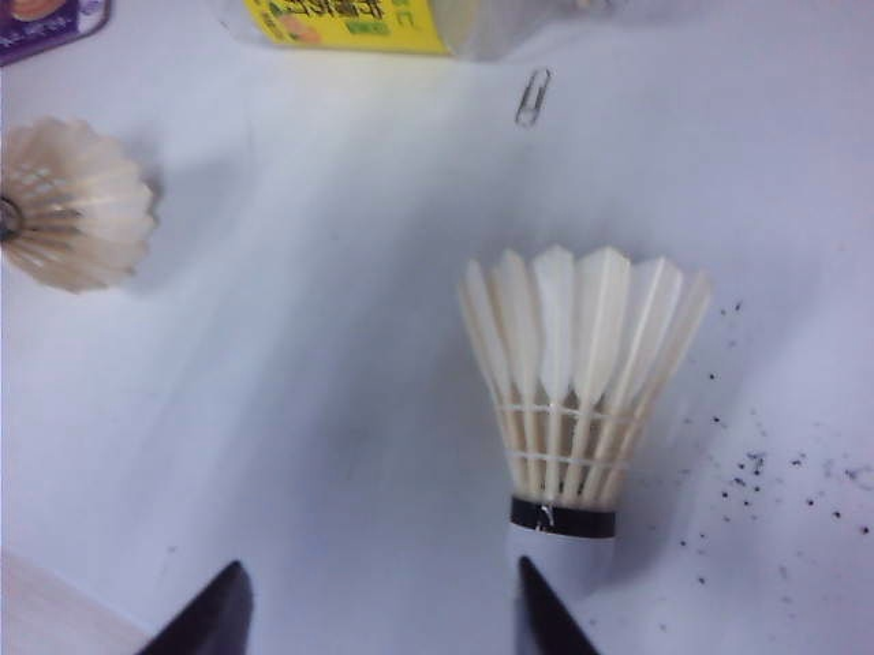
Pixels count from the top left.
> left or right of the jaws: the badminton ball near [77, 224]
Left.
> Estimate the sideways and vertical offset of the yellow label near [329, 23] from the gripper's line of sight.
4.2 cm left, 5.4 cm up.
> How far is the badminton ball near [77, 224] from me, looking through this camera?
Roughly 24.6 cm.
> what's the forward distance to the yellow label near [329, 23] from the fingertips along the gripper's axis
Roughly 21.7 cm.
